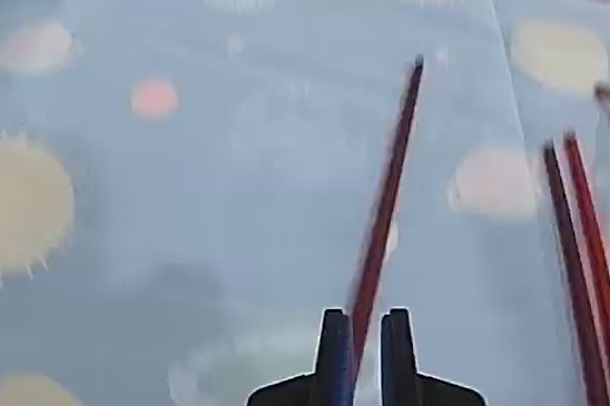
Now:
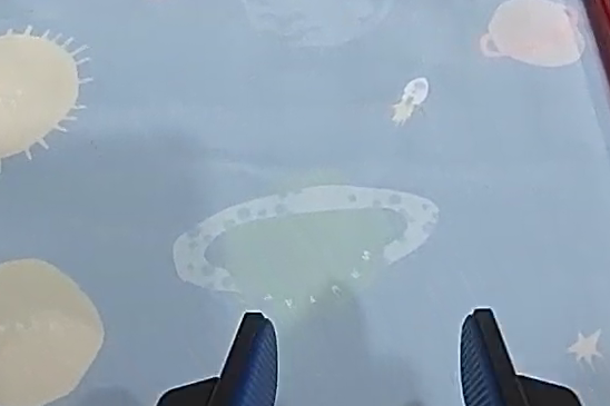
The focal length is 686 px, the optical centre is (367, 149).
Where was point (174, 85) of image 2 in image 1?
[165, 213]
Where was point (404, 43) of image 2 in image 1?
[378, 187]
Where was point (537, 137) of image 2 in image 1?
[491, 287]
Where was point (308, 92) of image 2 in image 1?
[290, 232]
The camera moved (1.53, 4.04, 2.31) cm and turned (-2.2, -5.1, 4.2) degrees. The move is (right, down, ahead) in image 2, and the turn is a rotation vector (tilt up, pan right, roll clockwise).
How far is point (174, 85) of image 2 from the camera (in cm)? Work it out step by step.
In image 1: (165, 213)
Lens distortion: too large to triangulate
Depth ≈ 22.6 cm
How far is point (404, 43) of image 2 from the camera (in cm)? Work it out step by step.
In image 1: (378, 187)
Lens distortion: small
With the camera's turn undone = (378, 187) rotated by (2.2, 5.1, -4.2) degrees = (441, 158)
Disparity in y = 158 − 43 = 115 px
Pixels from centre = 158 − 149 = 9 px
Depth = (focal length × move down − pixels from centre × move ahead) ÷ disparity = (686 × 4.04 − 9 × 2.31) ÷ 115 = (2771.44 − 20.79) ÷ 115 = 2750.65 ÷ 115 = 23.9 cm
